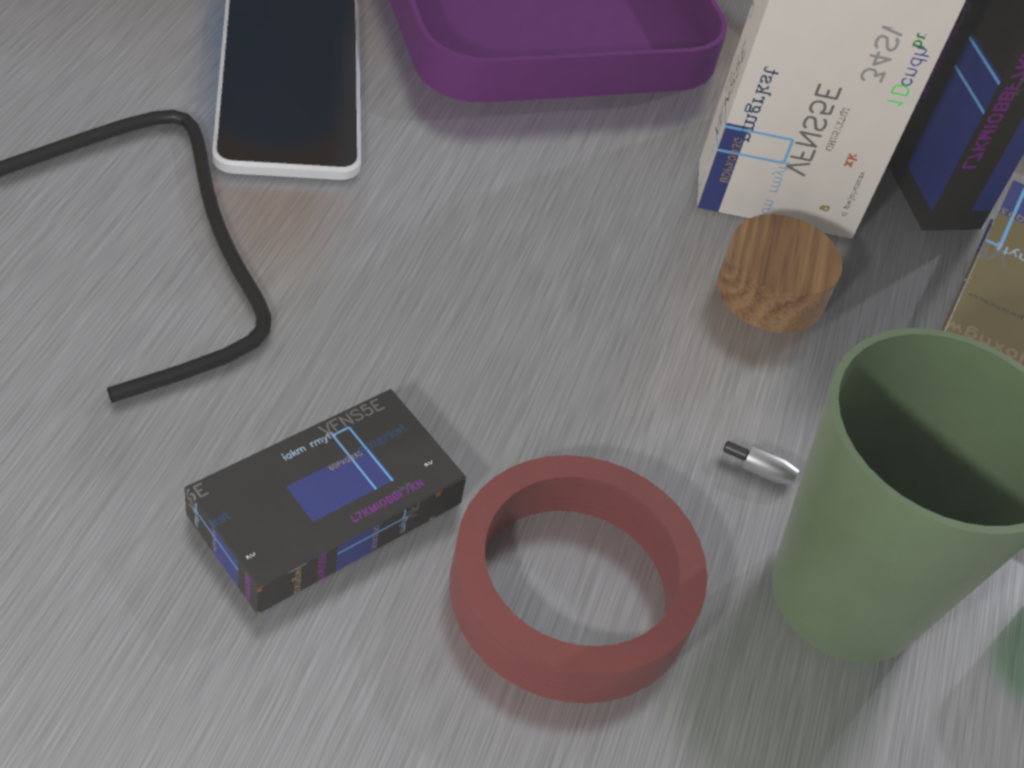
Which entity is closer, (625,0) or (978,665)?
(978,665)

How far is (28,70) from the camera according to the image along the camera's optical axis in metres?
0.68

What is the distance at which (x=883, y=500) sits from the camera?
0.45 m

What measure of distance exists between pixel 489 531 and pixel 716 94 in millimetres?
343

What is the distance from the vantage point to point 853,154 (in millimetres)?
653

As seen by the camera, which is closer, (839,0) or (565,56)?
(839,0)

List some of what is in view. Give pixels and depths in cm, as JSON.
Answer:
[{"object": "cylinder", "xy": [779, 273], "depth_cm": 62.9}]

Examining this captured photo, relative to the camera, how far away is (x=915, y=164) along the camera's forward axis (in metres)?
0.71

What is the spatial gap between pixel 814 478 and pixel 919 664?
0.351 feet

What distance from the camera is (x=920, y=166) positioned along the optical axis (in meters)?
0.70

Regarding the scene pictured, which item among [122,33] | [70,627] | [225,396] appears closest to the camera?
[70,627]

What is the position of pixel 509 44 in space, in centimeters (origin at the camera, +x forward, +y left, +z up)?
(75.2, 0.1, 19.1)

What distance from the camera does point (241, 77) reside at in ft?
2.26

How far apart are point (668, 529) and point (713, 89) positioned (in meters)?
0.33

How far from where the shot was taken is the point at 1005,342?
619 mm

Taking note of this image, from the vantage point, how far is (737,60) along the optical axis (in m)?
0.65

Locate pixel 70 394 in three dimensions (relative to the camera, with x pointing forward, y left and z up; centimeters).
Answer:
(55.5, 18.3, -0.4)

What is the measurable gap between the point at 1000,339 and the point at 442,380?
259 mm
